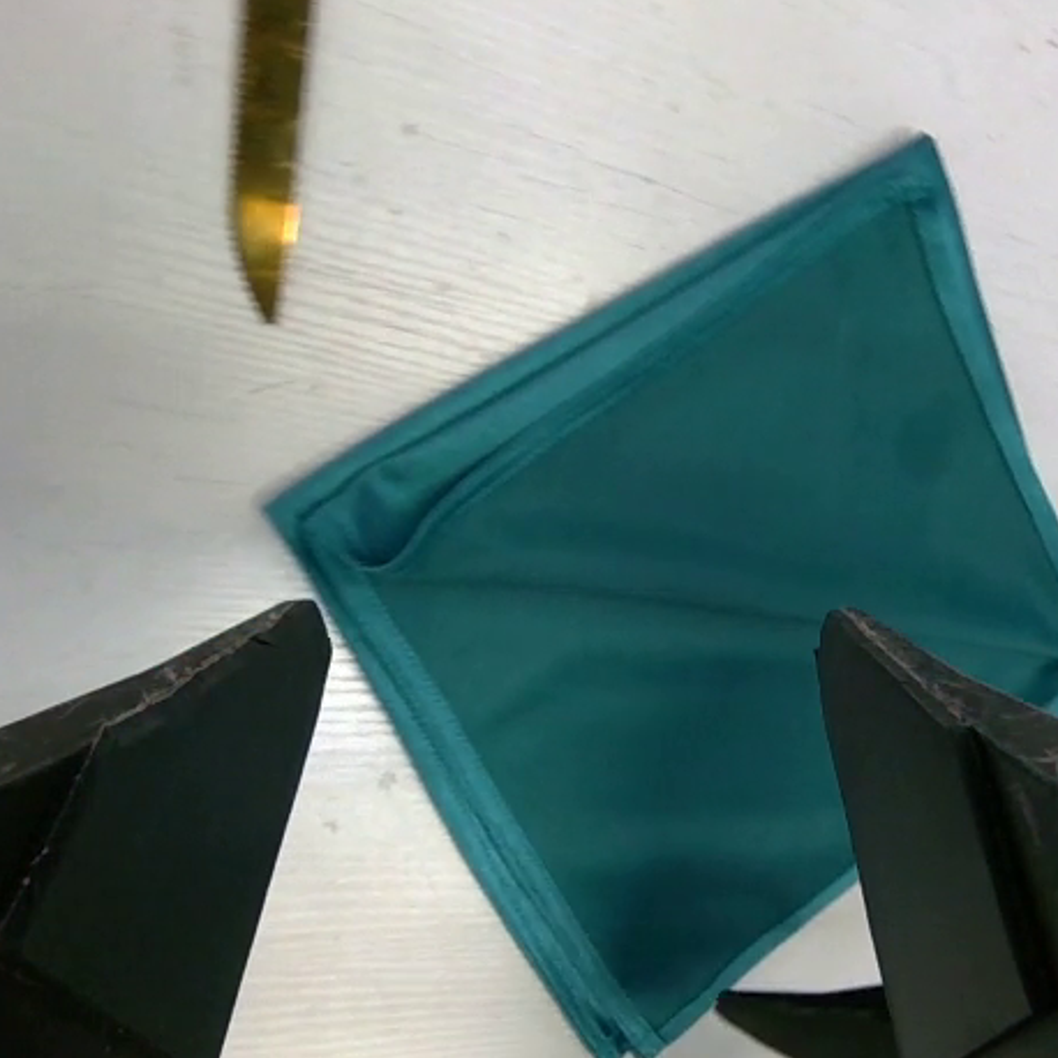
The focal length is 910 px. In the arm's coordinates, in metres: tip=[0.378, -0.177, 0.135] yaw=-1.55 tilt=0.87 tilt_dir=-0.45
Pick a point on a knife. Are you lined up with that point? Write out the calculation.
Knife: pixel (271, 192)
Where the gripper would land if lowered straight down: (388, 536)
Offset right in the picture ≈ -0.027 m
Offset up in the picture ≈ 0.089 m
Picture right, in the arm's axes = (cos(yaw), sin(yaw)) = (cos(-1.55), sin(-1.55)) = (0.021, -1.000)
Picture up, in the arm's axes = (-sin(yaw), cos(yaw)) = (1.000, 0.021)
Move = offset right * picture right + offset up * picture up = -0.027 * (0.021, -1.000) + 0.089 * (1.000, 0.021) = (0.088, 0.029) m
New position = tip + move = (0.378, -0.177) + (0.088, 0.029) = (0.466, -0.148) m
Length of the move = sqrt(0.088^2 + 0.029^2) = 0.093 m
Lined up (within 0.02 m)? 0.093 >= 0.02, so no
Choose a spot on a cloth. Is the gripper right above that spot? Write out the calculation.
Cloth: pixel (578, 569)
Where the gripper would land if lowered straight down: (388, 536)
Offset right in the picture ≈ 0.058 m
Offset up in the picture ≈ -0.014 m
Picture right, in the arm's axes = (cos(yaw), sin(yaw)) = (cos(-1.55), sin(-1.55)) = (0.021, -1.000)
Picture up, in the arm's axes = (-sin(yaw), cos(yaw)) = (1.000, 0.021)
Move = offset right * picture right + offset up * picture up = 0.058 * (0.021, -1.000) + (-0.014) * (1.000, 0.021) = (-0.013, -0.058) m
New position = tip + move = (0.378, -0.177) + (-0.013, -0.058) = (0.365, -0.235) m
Length of the move = sqrt((-0.013)^2 + (-0.058)^2) = 0.059 m
Lined up (within 0.02 m)? 0.059 >= 0.02, so no
